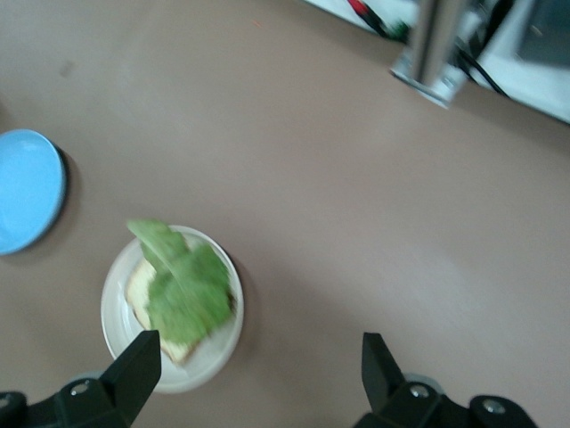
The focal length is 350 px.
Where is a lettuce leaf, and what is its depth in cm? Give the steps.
Location: (189, 305)
Edge pixels: (173, 231), (198, 341)
Size in pixels = sqrt((198 - 173)^2 + (341 - 231)^2) = 113 px
True size ≈ 13.5 cm
Depth = focal length * true size / size in pixels = 350 * 13.5 / 113 = 41.8 cm
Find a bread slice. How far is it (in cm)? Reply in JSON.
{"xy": [143, 274], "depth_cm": 45.5}
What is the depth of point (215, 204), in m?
0.469
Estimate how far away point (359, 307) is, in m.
0.399
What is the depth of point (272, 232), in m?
0.442
